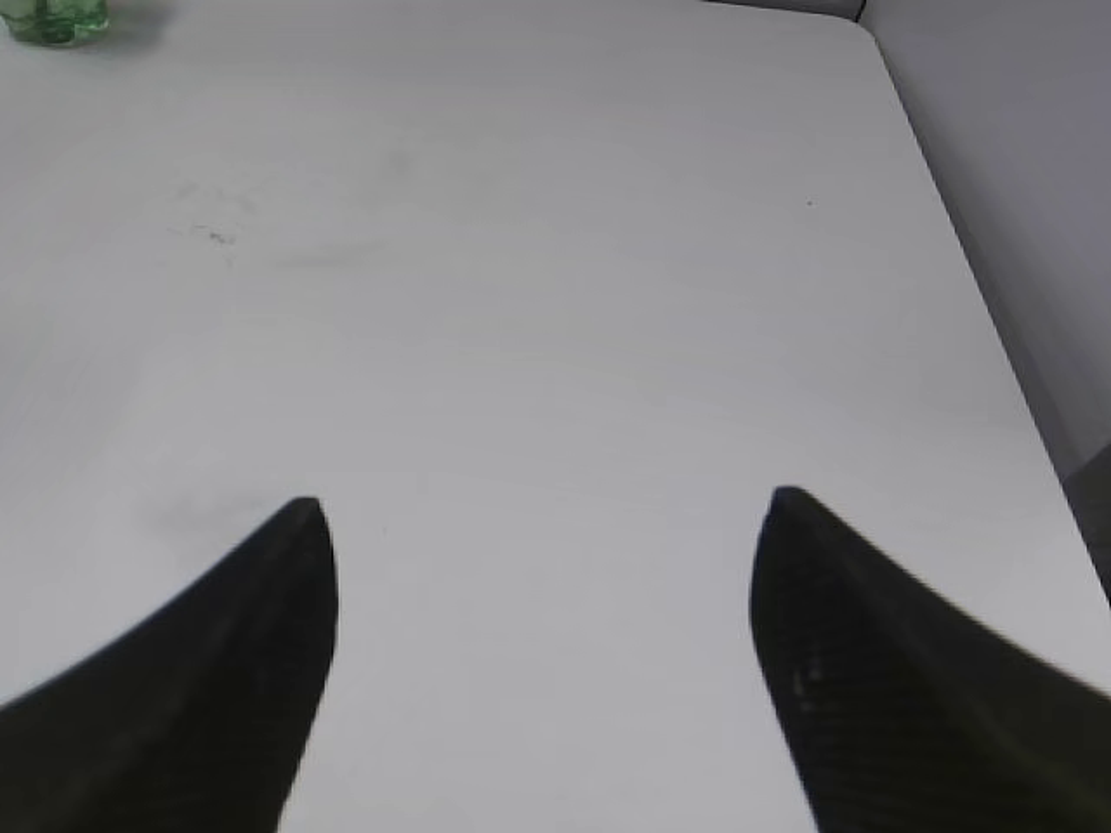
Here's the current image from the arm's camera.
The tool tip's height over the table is 19.9 centimetres.
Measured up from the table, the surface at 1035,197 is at 2.6 centimetres.
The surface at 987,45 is 5.4 centimetres above the table.
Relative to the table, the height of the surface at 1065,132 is 6.1 centimetres.
